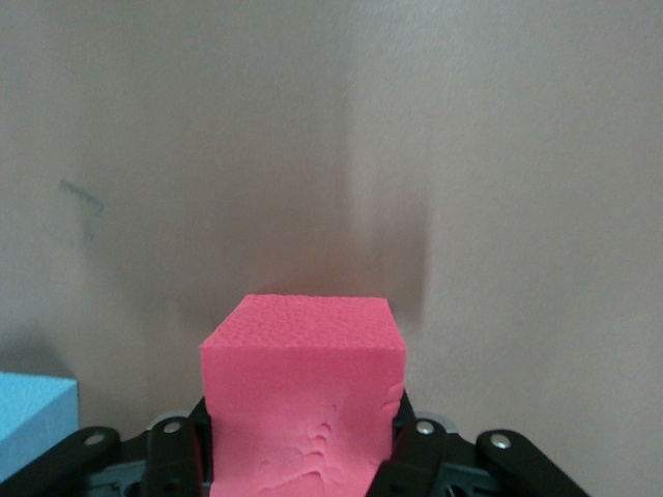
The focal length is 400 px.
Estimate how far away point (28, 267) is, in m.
0.170
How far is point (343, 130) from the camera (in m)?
0.161
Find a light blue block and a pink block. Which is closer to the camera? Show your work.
Light blue block: at (37, 404), depth: about 16.1 cm
Pink block: at (305, 372), depth: about 11.2 cm
Depths: 11.2 < 16.1
Answer: pink block
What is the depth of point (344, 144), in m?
0.161
